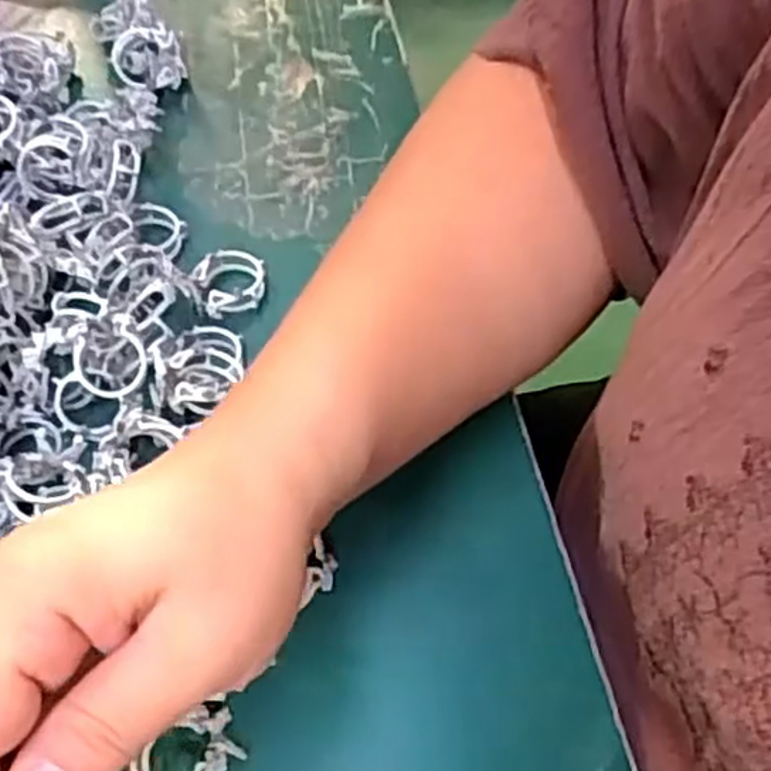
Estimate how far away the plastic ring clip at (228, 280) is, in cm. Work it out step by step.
Edge pixels: (191, 282), (266, 282)
Actual size ≈ 2.9 cm
Size in the image = 266 - 191 = 75 px
Focal length ≈ 930 px
Depth = focal length · actual size / size in the image = 930 · 2.9 / 75 = 36.0 cm
